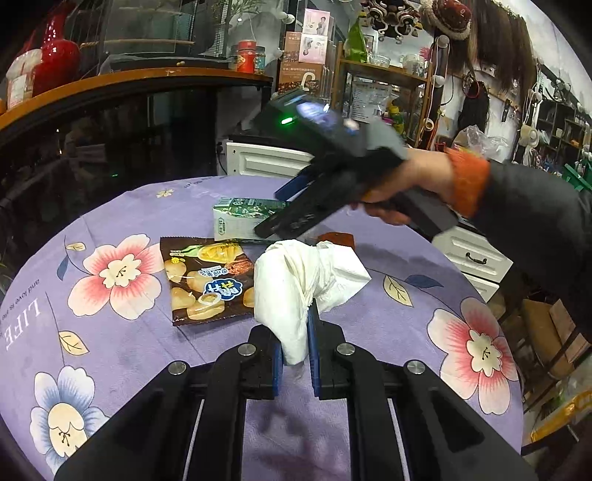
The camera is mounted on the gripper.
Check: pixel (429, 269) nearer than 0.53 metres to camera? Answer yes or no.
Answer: Yes.
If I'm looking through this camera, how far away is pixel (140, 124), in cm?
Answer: 108.1
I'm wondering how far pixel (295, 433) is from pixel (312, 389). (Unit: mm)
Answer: 41
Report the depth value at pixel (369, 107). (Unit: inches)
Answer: 28.3
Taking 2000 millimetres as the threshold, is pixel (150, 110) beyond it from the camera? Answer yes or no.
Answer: No.
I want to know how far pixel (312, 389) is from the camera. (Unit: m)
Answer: 0.157
